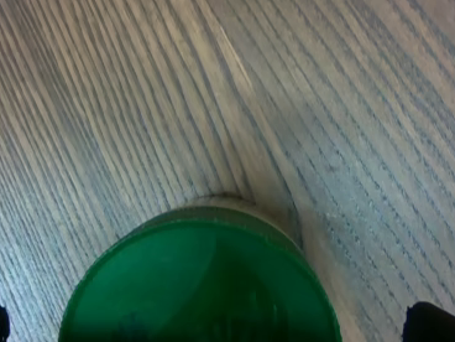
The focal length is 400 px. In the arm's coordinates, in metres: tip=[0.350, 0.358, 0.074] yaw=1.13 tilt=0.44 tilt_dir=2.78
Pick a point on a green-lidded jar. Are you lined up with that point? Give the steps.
Green-lidded jar: at (198, 306)
Where the gripper would land: (211, 321)
Gap right in the image ≈ -0.003 m
Gap up in the image ≈ 0.005 m
Image right, in the arm's axes = (cos(yaw), sin(yaw)) = (cos(1.13), sin(1.13)) = (0.427, 0.904)
Image up, in the arm's axes = (-sin(yaw), cos(yaw)) = (-0.904, 0.427)
Move = gap right × image right + gap up × image up = -0.003 × (0.427, 0.904) + 0.005 × (-0.904, 0.427) = (-0.006, -0.001) m
Target = tip + move = (0.350, 0.358) + (-0.006, -0.001) = (0.344, 0.357) m
Distance to move = √((-0.006)² + (-0.001)²) = 0.006 m
Lined up (within 0.02 m)? 0.006 < 0.02, so yes
